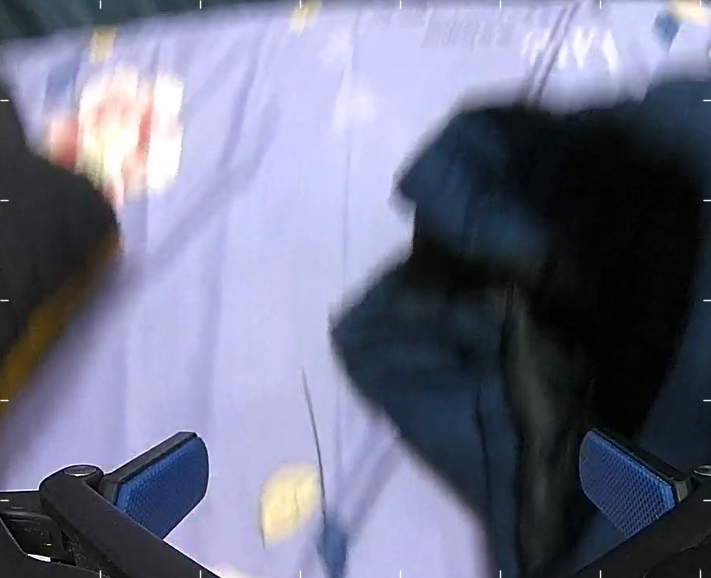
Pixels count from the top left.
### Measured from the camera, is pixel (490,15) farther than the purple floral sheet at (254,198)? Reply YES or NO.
YES

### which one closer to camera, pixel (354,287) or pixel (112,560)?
pixel (112,560)

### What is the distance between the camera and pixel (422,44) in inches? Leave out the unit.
19

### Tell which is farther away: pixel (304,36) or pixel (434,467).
pixel (304,36)

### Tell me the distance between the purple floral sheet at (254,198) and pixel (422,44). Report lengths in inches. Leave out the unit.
8

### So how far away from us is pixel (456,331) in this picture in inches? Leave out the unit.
14

